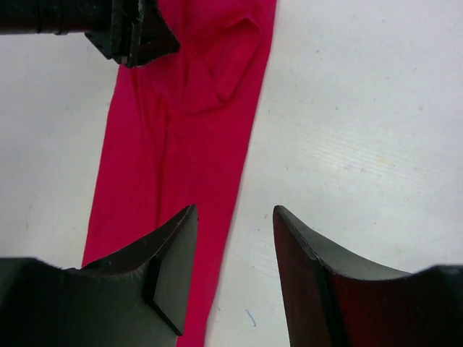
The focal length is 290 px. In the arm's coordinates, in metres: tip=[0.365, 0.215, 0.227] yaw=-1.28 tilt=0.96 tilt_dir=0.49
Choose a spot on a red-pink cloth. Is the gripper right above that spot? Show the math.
Red-pink cloth: pixel (181, 118)
Spot straight below the gripper: (282, 201)
Gap right in the picture ~ -0.133 m
Gap up in the picture ~ 0.110 m
Picture right, in the arm's axes = (cos(yaw), sin(yaw)) = (cos(-1.28), sin(-1.28)) = (0.287, -0.958)
Picture up, in the arm's axes = (-sin(yaw), cos(yaw)) = (0.958, 0.287)
Move = gap right * picture right + gap up * picture up = -0.133 * (0.287, -0.958) + 0.110 * (0.958, 0.287) = (0.067, 0.159) m
Goal = tip + move = (0.365, 0.215) + (0.067, 0.159) = (0.432, 0.374) m
Length of the move = sqrt(0.067**2 + 0.159**2) = 0.173 m
Lined up (within 0.02 m)? 0.173 >= 0.02, so no
